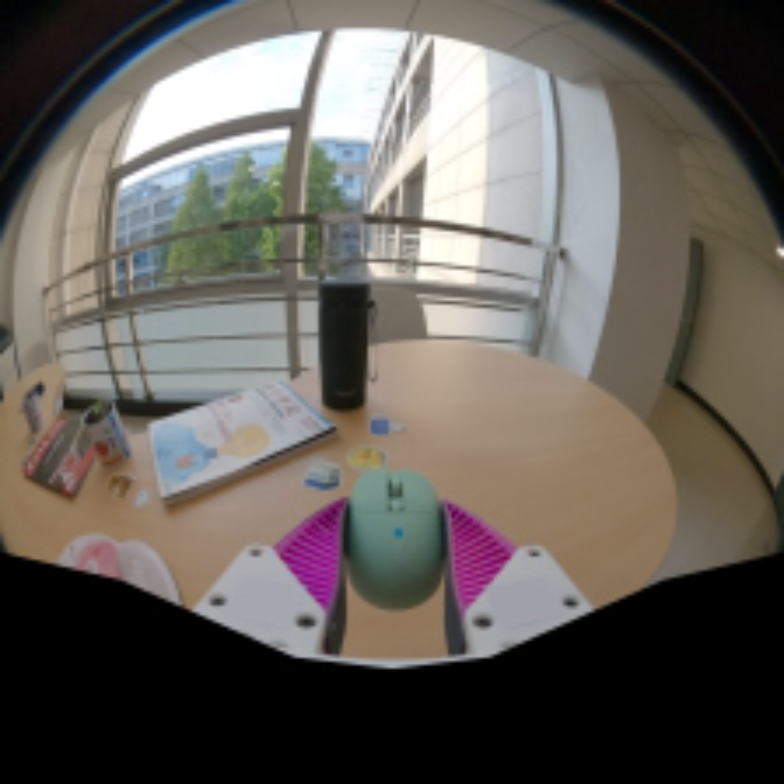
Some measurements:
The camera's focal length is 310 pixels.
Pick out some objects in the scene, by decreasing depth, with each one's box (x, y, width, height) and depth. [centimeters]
- white chair: [371, 284, 56, 59], 125.8 cm
- small sticker: [371, 416, 35, 18], 49.5 cm
- black bottle: [318, 280, 53, 130], 45.2 cm
- small sticker: [346, 444, 39, 28], 41.6 cm
- small sticker: [304, 462, 39, 28], 38.5 cm
- white book: [147, 382, 189, 122], 37.6 cm

